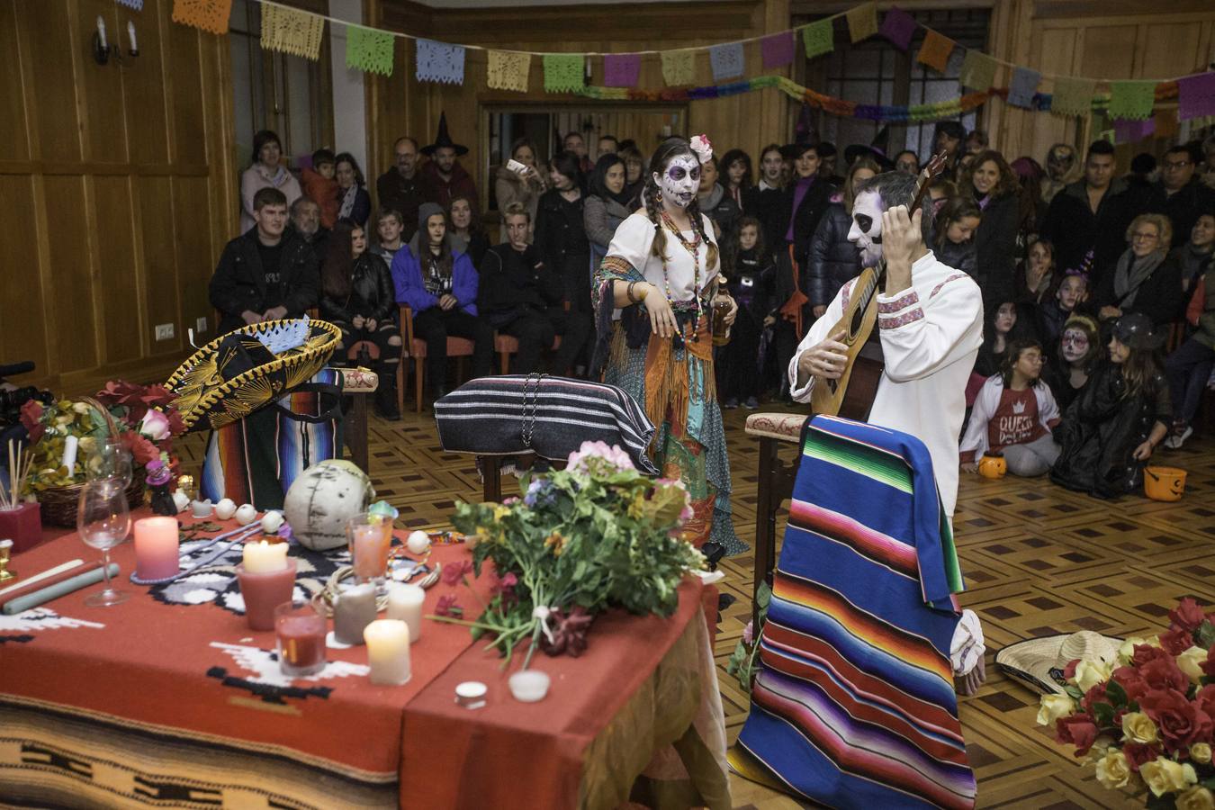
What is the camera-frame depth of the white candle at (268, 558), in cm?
182.7
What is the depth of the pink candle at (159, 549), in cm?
194.1
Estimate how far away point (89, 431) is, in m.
2.441
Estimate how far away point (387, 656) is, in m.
1.564
